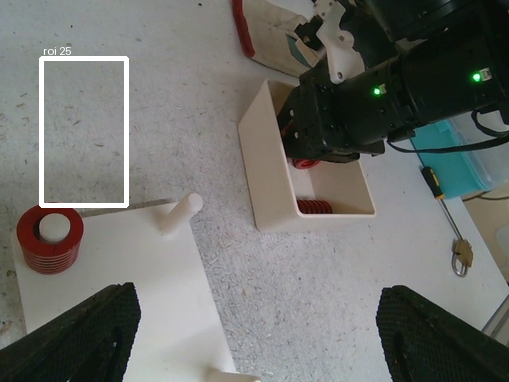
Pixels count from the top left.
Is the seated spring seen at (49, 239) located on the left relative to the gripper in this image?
Yes
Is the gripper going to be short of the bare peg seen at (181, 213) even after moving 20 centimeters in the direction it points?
No
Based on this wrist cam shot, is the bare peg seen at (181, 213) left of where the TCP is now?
Yes
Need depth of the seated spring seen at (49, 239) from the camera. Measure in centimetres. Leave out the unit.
15.7
